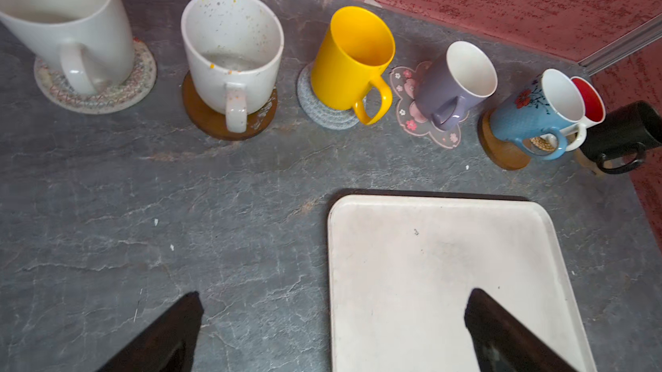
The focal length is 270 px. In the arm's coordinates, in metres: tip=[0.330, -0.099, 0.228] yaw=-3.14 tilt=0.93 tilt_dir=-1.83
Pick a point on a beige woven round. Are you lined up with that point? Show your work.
Beige woven round: pixel (139, 82)
Going straight down, the gripper lands at: (265, 288)
Gap right in the picture ≈ -0.160 m
Gap up in the picture ≈ 0.197 m
Picture right, in the arm's axes = (cos(yaw), sin(yaw)) = (cos(-3.14), sin(-3.14)) = (-1.000, -0.002)
Picture up, in the arm's axes = (-sin(yaw), cos(yaw)) = (0.002, -1.000)
Move = gap right * picture right + gap up * picture up = -0.160 * (-1.000, -0.002) + 0.197 * (0.002, -1.000) = (0.160, -0.197) m
Goal = tip + move = (0.330, -0.099) + (0.160, -0.197) = (0.490, -0.296) m
Length of the move = sqrt(0.160^2 + (-0.197)^2) = 0.254 m
Lined up (within 0.02 m)? 0.254 >= 0.02, so no
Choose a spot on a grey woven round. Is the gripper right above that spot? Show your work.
Grey woven round: pixel (322, 116)
Going straight down, the gripper lands at: (265, 288)
Gap right in the picture ≈ 0.055 m
Gap up in the picture ≈ 0.199 m
Picture right, in the arm's axes = (cos(yaw), sin(yaw)) = (cos(-3.14), sin(-3.14)) = (-1.000, -0.002)
Picture up, in the arm's axes = (-sin(yaw), cos(yaw)) = (0.002, -1.000)
Move = gap right * picture right + gap up * picture up = 0.055 * (-1.000, -0.002) + 0.199 * (0.002, -1.000) = (-0.055, -0.199) m
Goal = tip + move = (0.330, -0.099) + (-0.055, -0.199) = (0.275, -0.298) m
Length of the move = sqrt((-0.055)^2 + (-0.199)^2) = 0.206 m
Lined up (within 0.02 m)? 0.206 >= 0.02, so no
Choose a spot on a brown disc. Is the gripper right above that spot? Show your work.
Brown disc: pixel (207, 123)
Going straight down, the gripper lands at: (265, 288)
Gap right in the picture ≈ -0.082 m
Gap up in the picture ≈ 0.160 m
Picture right, in the arm's axes = (cos(yaw), sin(yaw)) = (cos(-3.14), sin(-3.14)) = (-1.000, -0.002)
Picture up, in the arm's axes = (-sin(yaw), cos(yaw)) = (0.002, -1.000)
Move = gap right * picture right + gap up * picture up = -0.082 * (-1.000, -0.002) + 0.160 * (0.002, -1.000) = (0.082, -0.160) m
Goal = tip + move = (0.330, -0.099) + (0.082, -0.160) = (0.412, -0.259) m
Length of the move = sqrt(0.082^2 + (-0.160)^2) = 0.180 m
Lined up (within 0.02 m)? 0.180 >= 0.02, so no
